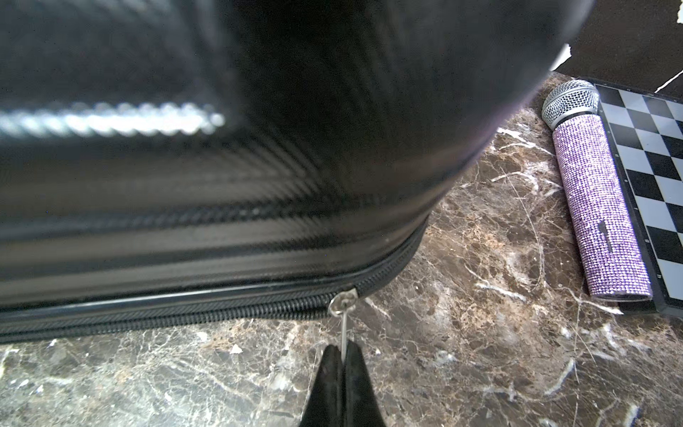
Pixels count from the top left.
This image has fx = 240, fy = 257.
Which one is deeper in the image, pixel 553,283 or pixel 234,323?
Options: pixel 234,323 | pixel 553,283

pixel 553,283

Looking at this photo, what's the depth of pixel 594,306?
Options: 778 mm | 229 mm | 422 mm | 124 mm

229 mm

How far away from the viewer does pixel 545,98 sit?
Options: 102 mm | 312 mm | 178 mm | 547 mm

312 mm

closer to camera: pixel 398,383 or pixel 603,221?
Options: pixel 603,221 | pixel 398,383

pixel 398,383

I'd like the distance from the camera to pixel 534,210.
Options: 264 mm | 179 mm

264 mm

